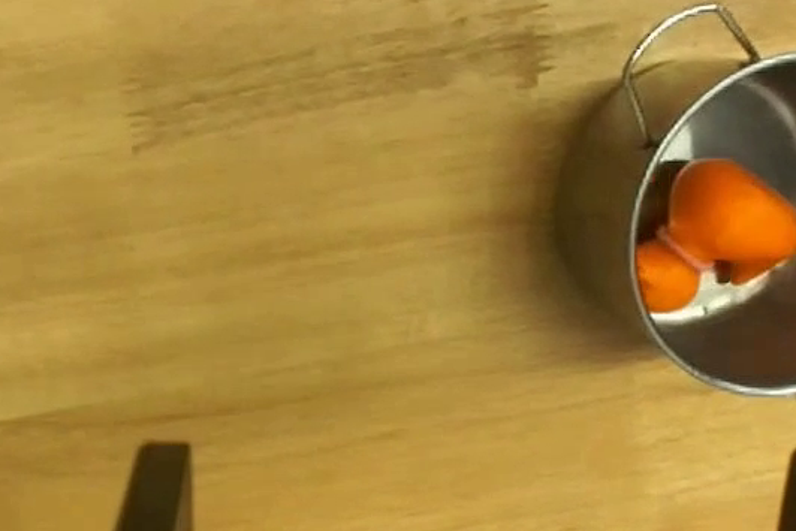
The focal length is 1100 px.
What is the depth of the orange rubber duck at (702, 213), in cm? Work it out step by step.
Real span ≈ 4.0 cm
Edge pixels: (684, 166), (729, 280)
Span in the image = √((729 − 684)² + (280 − 166)²) = 123 px
Distance from the camera = focal length × real span / span in the image = 1100 × 4.0 / 123 = 35.8 cm
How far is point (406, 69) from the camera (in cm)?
34.7
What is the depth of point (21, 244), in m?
0.35
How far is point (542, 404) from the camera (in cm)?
38.2
